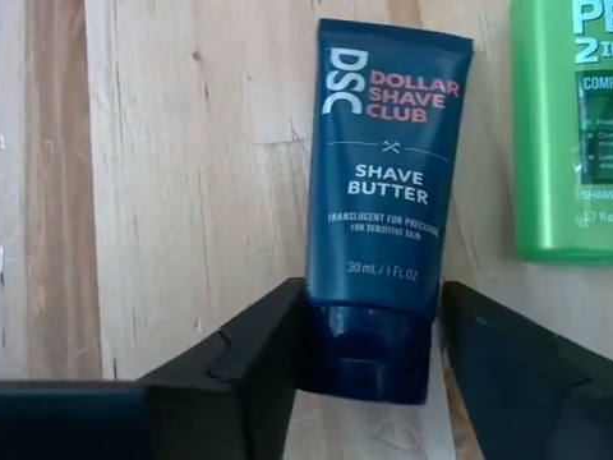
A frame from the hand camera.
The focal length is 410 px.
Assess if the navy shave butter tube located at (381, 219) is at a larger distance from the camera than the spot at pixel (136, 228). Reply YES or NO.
NO
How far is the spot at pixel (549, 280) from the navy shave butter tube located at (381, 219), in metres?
approx. 0.058 meters
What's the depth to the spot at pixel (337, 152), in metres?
approx. 0.099 meters
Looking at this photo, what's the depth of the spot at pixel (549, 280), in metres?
approx. 0.112 meters
